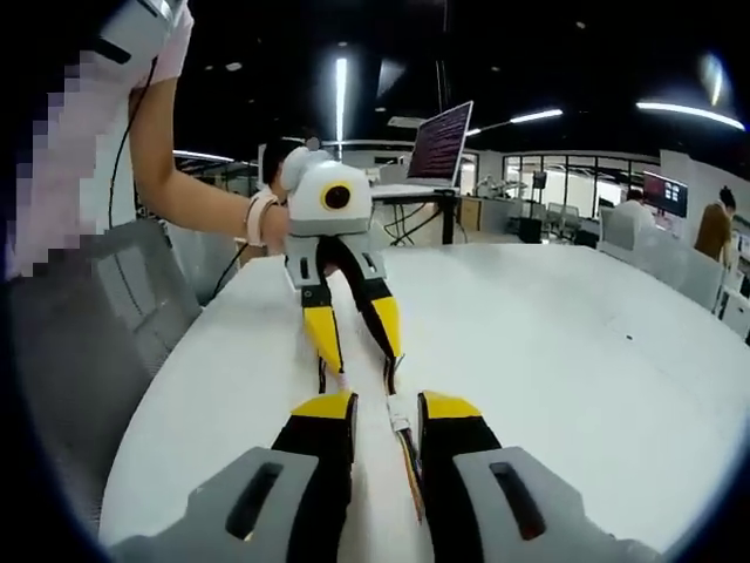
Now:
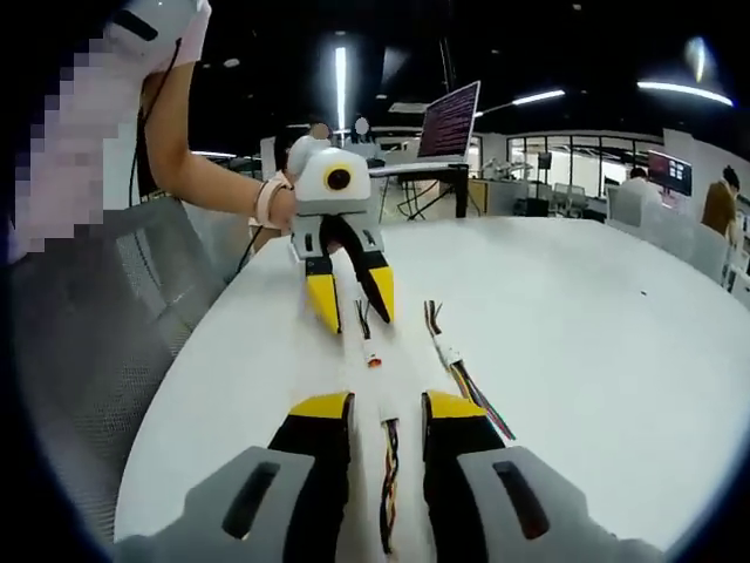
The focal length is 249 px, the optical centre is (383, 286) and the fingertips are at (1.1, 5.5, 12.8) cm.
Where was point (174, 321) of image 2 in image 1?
[154, 343]
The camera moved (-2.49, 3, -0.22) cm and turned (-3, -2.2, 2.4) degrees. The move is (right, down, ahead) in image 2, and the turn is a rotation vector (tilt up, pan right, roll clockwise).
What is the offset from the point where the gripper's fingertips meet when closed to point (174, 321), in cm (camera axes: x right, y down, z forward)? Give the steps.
In image 1: (154, 343)
Lens distortion: too large to triangulate
Depth ≈ 21.1 cm
Right of the camera ≈ -24.3 cm
Down from the camera ≈ 4.1 cm
Offset = (right, down, depth) − fingertips = (-24.3, 4.1, 21.1) − (1.1, 5.5, 12.8) = (-25.4, -1.4, 8.3) cm
Between the fingers? no
